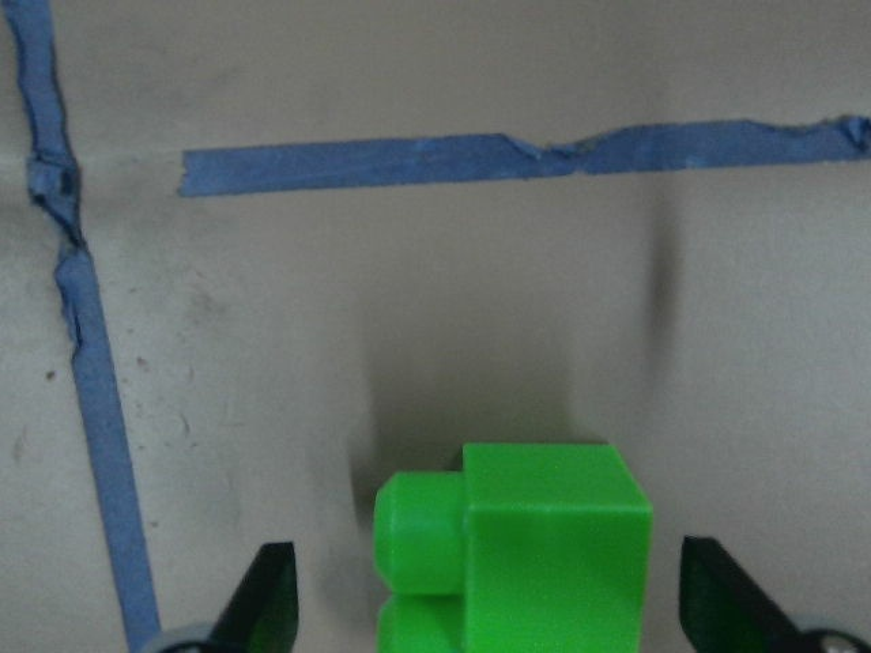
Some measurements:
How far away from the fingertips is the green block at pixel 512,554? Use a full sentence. The gap between the jaw tips and the green block at pixel 512,554 is about 3.5 centimetres.
